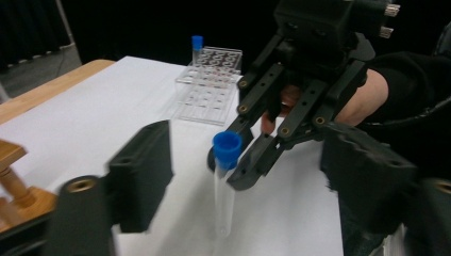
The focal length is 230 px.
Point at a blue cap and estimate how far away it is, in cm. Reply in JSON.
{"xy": [228, 141], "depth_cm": 14.8}
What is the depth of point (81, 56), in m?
1.36
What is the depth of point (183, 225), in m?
0.24
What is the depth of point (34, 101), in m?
0.45
